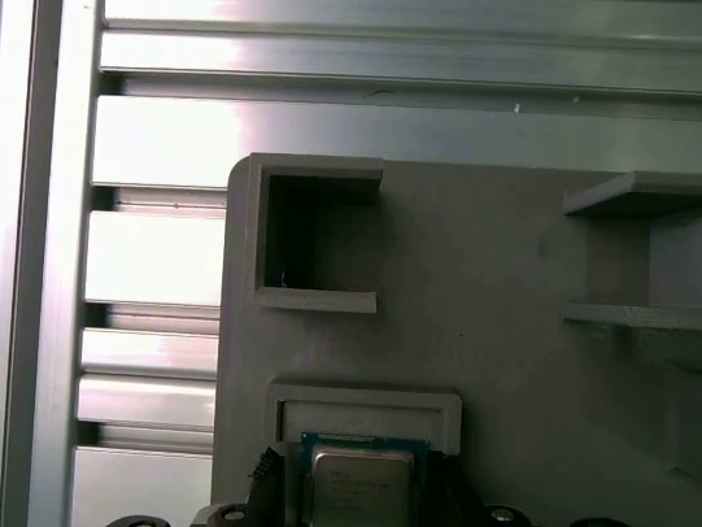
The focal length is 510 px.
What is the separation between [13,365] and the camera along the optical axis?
0.168m

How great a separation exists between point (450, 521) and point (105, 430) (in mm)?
117

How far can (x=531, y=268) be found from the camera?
165mm

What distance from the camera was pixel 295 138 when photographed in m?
0.173

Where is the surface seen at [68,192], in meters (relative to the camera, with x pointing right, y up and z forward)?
(-0.097, 0.024, 0.171)

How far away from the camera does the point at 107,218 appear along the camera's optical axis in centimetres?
17.1

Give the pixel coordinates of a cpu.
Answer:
[358,506]

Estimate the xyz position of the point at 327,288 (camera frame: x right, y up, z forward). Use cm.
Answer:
(-0.8, -0.8, 16.4)

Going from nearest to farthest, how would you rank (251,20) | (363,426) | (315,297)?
(315,297), (363,426), (251,20)

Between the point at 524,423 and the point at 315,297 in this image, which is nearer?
the point at 315,297

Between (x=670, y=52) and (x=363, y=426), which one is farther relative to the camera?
(x=670, y=52)

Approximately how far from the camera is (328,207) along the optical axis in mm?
165

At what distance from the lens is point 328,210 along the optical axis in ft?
0.542

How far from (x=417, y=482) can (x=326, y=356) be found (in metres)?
0.046

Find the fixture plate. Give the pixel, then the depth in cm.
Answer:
(498,278), 16.5 cm

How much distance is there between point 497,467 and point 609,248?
78mm

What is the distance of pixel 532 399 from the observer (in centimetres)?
16.3

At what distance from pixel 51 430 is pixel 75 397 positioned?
0.013 m

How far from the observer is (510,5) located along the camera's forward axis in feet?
0.579
